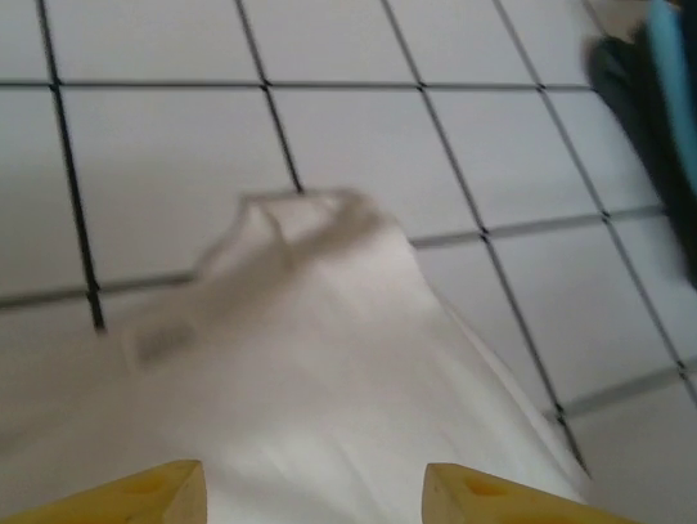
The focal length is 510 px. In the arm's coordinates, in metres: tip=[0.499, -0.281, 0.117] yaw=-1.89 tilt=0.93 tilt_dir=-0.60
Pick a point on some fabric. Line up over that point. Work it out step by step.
Fabric: pixel (664, 18)
Where the gripper would land: (215, 507)
Offset right in the picture ≈ 0.274 m
Offset up in the picture ≈ 0.310 m
Picture right, in the arm's axes = (cos(yaw), sin(yaw)) = (cos(-1.89), sin(-1.89)) = (-0.314, -0.949)
Picture up, in the arm's axes = (-sin(yaw), cos(yaw)) = (0.949, -0.314)
Move = offset right · picture right + offset up · picture up = 0.274 · (-0.314, -0.949) + 0.310 · (0.949, -0.314) = (0.208, -0.357) m
Goal = tip + move = (0.499, -0.281) + (0.208, -0.357) = (0.707, -0.638) m
Distance to move = √(0.208² + (-0.357)²) = 0.413 m
Already lined up (within 0.02 m)? 0.413 ≥ 0.02, so no
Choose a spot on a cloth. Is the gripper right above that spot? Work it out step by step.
Cloth: pixel (310, 370)
Where the gripper would land: (215, 507)
Offset right in the picture ≈ 0.036 m
Offset up in the picture ≈ 0.054 m
Picture right, in the arm's axes = (cos(yaw), sin(yaw)) = (cos(-1.89), sin(-1.89)) = (-0.314, -0.949)
Picture up, in the arm's axes = (-sin(yaw), cos(yaw)) = (0.949, -0.314)
Move = offset right · picture right + offset up · picture up = 0.036 · (-0.314, -0.949) + 0.054 · (0.949, -0.314) = (0.040, -0.051) m
Goal = tip + move = (0.499, -0.281) + (0.040, -0.051) = (0.539, -0.332) m
Distance to move = √(0.040² + (-0.051)²) = 0.065 m
Lined up (within 0.02 m)? 0.065 ≥ 0.02, so no
